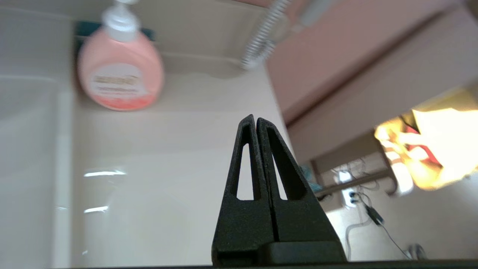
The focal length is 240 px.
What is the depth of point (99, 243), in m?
0.315
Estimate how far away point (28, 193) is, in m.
0.317
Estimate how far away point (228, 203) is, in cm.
8.1
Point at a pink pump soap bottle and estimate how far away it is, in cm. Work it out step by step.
Position in the image: (120, 65)
Opposite edges: (79, 74), (152, 45)
Size in pixels = sqrt((152 - 79)**2 + (74 - 45)**2) = 79 px
Actual size ~ 10.8 cm
Depth = focal length * actual size / size in pixels = 240 * 10.8 / 79 = 32.8 cm
